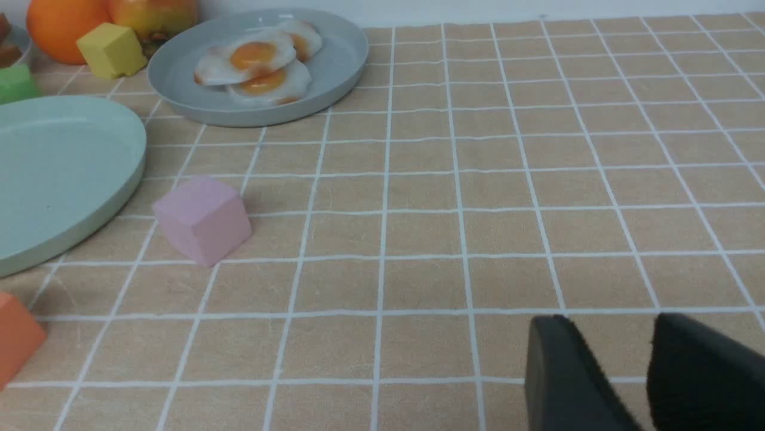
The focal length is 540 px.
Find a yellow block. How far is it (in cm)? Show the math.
Position in the image: (110, 46)
Endpoints: (88, 63), (137, 39)
Size in the image = sqrt((137 - 88)**2 + (63 - 39)**2) = 55 px
True size ~ 4.8 cm
Depth = focal length * true size / size in the image = 540 * 4.8 / 55 = 47.1 cm
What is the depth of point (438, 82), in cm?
46.3
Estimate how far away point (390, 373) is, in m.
0.260
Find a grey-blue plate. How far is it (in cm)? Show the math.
Position in the image: (203, 103)
Endpoints: (152, 86), (368, 49)
Size in the image = sqrt((368 - 152)**2 + (86 - 49)**2) = 219 px
True size ~ 18.2 cm
Depth = focal length * true size / size in the image = 540 * 18.2 / 219 = 44.9 cm
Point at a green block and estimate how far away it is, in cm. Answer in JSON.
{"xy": [20, 88], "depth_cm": 41.7}
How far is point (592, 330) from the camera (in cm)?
27.3
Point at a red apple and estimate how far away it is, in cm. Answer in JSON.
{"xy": [158, 18], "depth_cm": 48.0}
